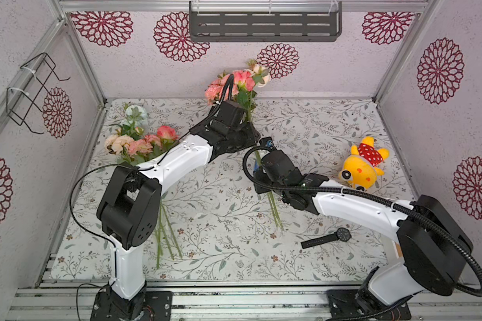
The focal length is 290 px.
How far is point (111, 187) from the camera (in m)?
0.518
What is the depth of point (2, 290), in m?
0.735
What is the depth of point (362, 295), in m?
0.677
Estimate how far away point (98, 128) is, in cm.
117.4
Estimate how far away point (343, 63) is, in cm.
115.3
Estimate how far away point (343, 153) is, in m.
1.063
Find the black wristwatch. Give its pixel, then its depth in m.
(343, 234), 0.873 m
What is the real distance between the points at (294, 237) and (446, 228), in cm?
46.8
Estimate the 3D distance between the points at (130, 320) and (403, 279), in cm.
58.4
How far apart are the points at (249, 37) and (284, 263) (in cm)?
69.5
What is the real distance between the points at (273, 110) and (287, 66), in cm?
18.5
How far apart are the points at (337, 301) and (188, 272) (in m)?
0.399
